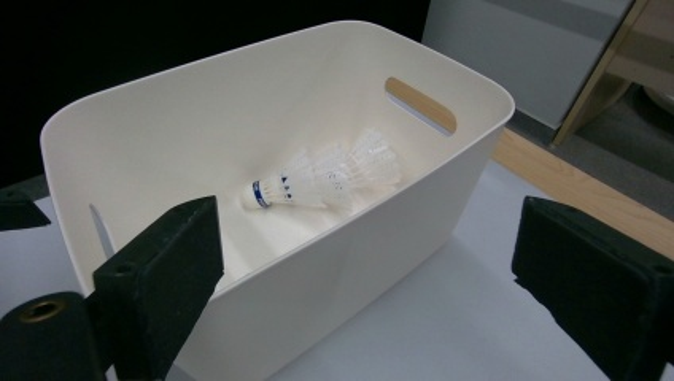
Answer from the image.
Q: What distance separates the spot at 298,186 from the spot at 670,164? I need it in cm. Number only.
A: 164.2
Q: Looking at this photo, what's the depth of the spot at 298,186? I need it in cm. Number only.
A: 32.0
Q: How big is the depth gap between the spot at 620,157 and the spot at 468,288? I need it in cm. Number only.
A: 104.1
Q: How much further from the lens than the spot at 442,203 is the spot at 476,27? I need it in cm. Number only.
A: 112.4
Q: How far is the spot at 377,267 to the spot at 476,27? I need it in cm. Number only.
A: 142.0
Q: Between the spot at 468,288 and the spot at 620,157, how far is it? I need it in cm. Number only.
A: 145.5
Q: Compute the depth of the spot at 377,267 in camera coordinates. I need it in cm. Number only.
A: 22.7
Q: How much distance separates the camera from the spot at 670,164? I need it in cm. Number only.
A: 131.0
